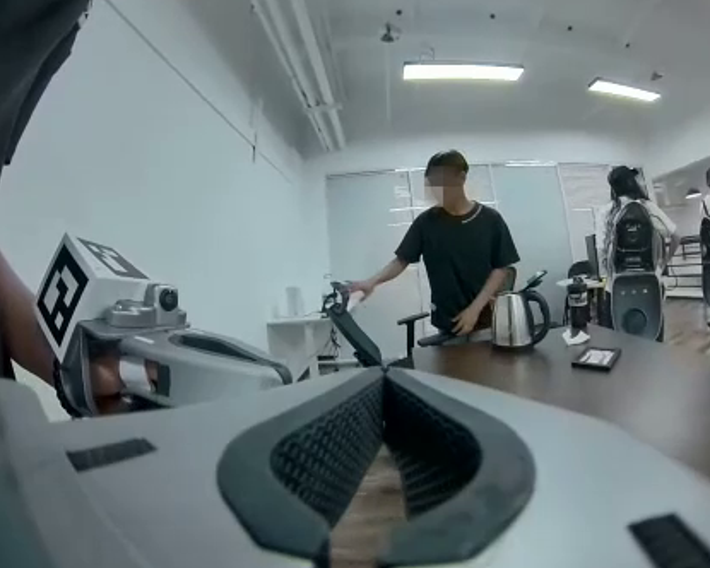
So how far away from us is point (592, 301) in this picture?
Around 95.0 in
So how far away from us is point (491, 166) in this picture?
Around 113.3 in
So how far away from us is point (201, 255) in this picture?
Around 53.5 in
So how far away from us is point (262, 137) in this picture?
Around 79.8 in
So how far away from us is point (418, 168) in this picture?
Around 120.2 in
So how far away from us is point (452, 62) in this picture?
Around 67.0 in
